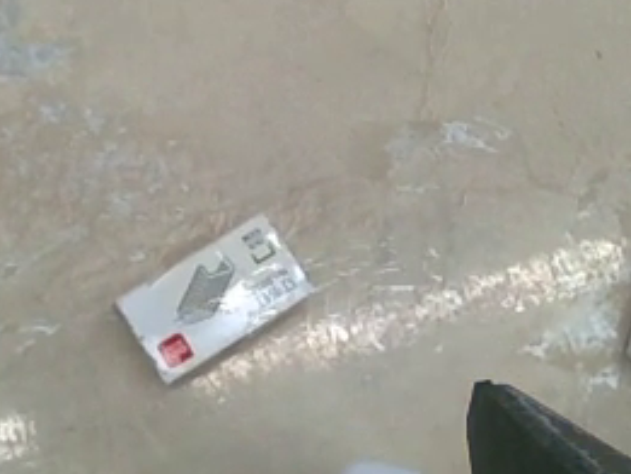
Let me know whether the small white box located at x=242, y=279 exceeds 0.51 inches in width.
Answer: Yes
Give the true size of the small white box located at x=242, y=279 along its longest axis. A rough figure will do. Tell me briefly.
Answer: 2 inches.
